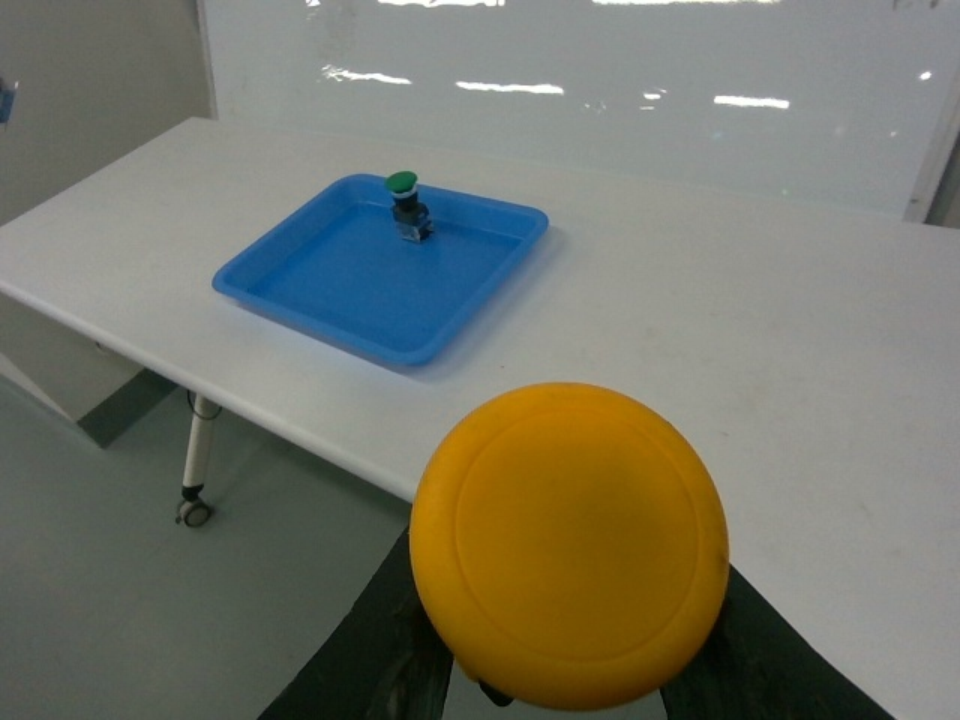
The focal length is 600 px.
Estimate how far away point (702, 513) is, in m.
0.073
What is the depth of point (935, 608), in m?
0.360
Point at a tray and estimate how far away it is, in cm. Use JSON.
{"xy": [428, 291], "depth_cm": 64.6}
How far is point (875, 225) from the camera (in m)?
0.612
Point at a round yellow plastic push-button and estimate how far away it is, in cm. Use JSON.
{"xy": [567, 528], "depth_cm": 7.0}
